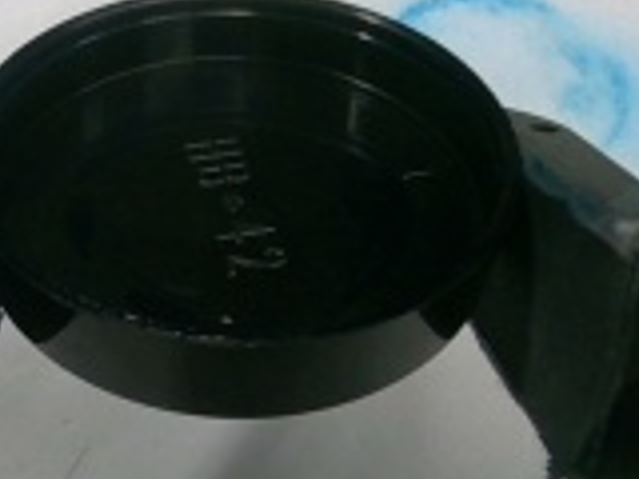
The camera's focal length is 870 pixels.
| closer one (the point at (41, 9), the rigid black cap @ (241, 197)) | the rigid black cap @ (241, 197) |
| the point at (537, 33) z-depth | 17.8 cm |
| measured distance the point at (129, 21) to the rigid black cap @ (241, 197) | 2.2 cm |
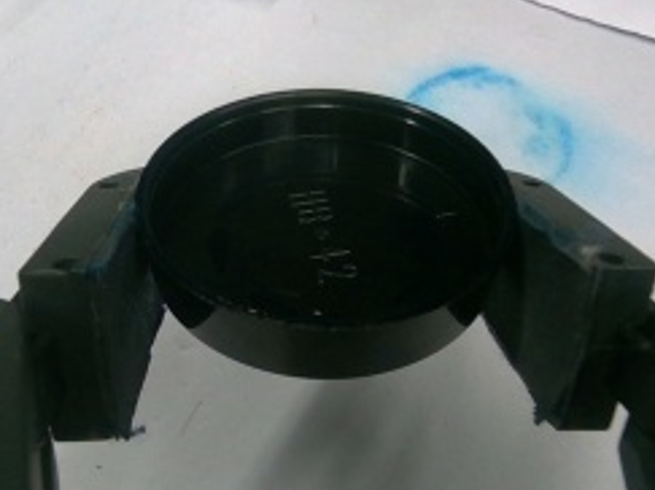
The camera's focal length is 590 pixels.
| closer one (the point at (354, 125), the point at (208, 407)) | the point at (354, 125) |
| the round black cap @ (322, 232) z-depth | 9.1 cm |
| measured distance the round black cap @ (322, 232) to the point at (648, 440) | 4.9 cm |
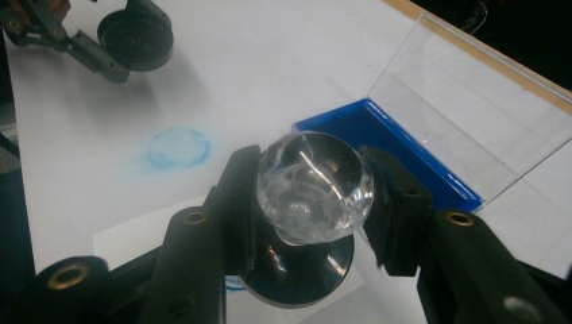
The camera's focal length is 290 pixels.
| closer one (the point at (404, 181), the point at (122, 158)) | the point at (404, 181) |
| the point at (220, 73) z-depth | 31.0 cm |
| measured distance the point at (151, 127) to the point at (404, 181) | 22.9 cm |
